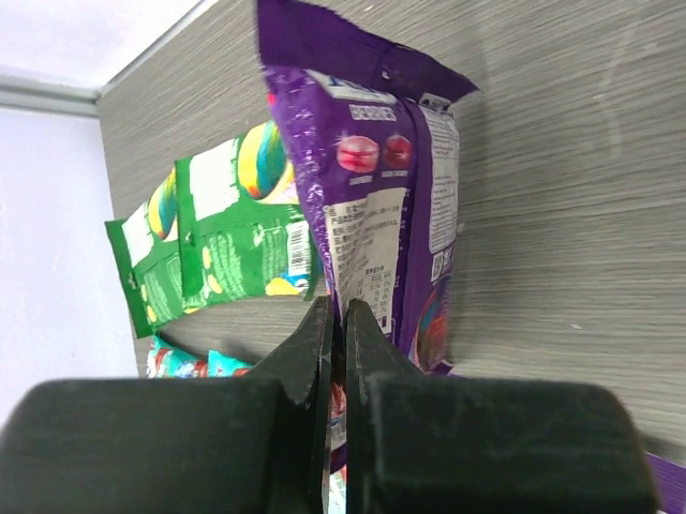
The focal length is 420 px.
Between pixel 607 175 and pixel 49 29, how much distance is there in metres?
0.491

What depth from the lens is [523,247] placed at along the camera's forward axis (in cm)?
21.3

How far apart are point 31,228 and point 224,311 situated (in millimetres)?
304

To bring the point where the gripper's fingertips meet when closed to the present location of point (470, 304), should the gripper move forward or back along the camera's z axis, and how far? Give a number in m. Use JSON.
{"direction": "forward", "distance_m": 0.087}

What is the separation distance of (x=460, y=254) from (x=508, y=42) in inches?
4.31

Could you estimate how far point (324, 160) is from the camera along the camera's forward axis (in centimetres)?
12.0

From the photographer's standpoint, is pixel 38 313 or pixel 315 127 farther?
pixel 38 313

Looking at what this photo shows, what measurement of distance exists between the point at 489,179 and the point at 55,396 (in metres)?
0.218

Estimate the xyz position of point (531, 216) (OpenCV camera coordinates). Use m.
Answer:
(0.093, -0.021, 0.209)

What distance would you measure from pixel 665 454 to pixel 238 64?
0.368 metres

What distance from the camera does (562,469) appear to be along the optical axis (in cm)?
3.1

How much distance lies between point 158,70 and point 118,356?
37.9 cm

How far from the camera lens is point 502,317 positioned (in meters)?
0.225

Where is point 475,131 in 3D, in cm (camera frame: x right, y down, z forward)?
(7.0, -6.8, 22.1)

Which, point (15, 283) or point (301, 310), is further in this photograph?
point (15, 283)

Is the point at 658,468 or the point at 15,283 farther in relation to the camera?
the point at 15,283

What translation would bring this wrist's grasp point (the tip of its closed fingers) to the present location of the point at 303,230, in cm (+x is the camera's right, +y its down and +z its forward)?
(-2.5, -3.6, 13.5)

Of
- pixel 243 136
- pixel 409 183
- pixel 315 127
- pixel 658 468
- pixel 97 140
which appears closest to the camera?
pixel 315 127

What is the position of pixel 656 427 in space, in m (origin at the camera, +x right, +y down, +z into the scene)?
(0.140, 0.075, 0.185)

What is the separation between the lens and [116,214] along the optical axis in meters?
0.533

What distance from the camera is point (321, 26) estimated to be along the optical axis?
0.125 m

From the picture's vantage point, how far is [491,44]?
0.210 metres

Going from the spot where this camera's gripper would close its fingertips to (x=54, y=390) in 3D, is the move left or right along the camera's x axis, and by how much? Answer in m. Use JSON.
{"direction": "left", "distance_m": 0.022}

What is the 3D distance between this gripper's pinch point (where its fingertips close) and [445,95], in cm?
10.6

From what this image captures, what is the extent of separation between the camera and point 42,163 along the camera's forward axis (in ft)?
1.712

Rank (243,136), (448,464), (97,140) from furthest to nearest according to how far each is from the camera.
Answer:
1. (97,140)
2. (243,136)
3. (448,464)

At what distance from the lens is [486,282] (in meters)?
0.228
